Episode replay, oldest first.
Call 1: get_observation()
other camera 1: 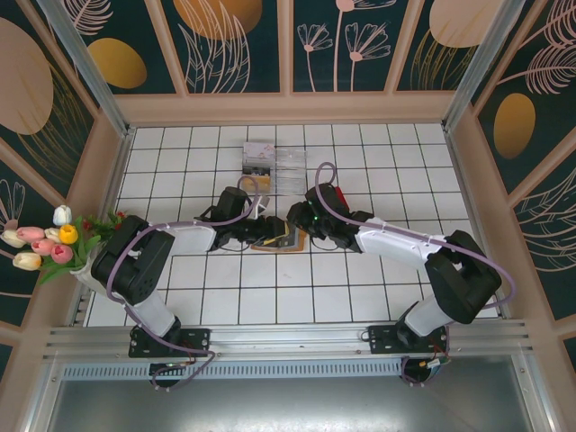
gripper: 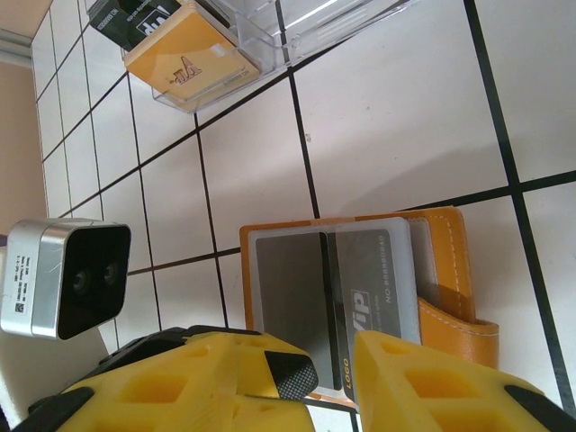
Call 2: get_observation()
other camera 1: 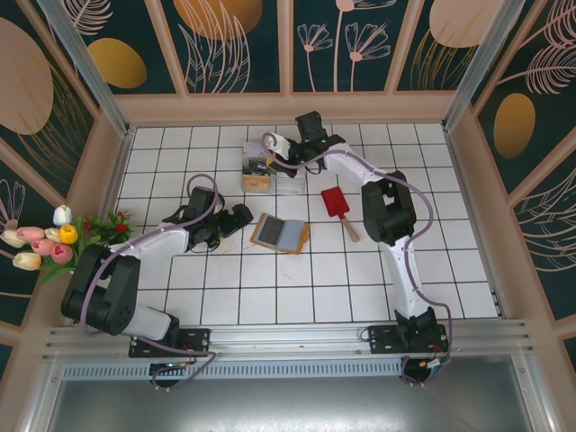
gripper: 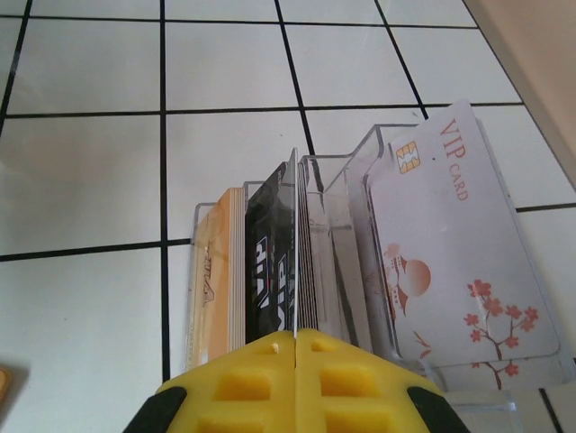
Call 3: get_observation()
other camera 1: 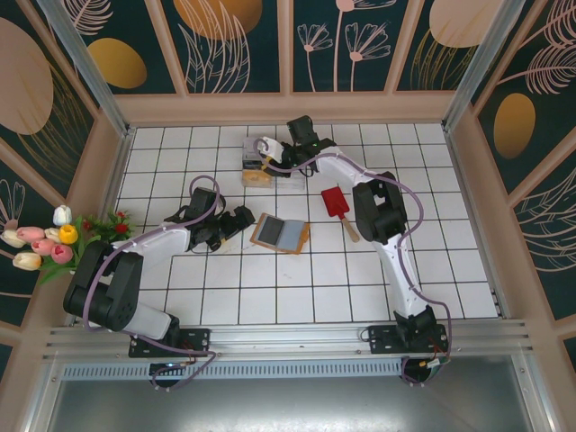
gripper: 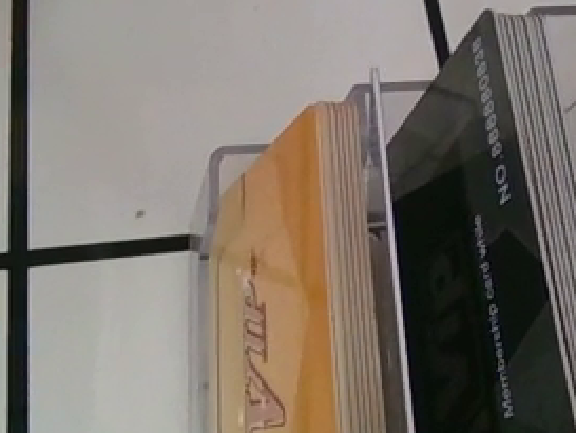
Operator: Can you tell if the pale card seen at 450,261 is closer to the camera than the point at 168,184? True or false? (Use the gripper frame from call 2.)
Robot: true
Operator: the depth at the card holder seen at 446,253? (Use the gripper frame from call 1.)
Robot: 0.151 meters
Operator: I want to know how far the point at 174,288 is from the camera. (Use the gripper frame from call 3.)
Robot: 0.180 meters
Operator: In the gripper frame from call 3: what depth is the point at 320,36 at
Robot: 0.206 meters
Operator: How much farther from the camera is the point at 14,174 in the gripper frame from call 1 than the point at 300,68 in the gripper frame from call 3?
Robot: 0.376 meters
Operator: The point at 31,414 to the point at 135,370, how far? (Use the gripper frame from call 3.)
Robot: 0.021 meters
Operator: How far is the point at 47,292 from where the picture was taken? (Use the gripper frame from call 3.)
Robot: 0.178 meters
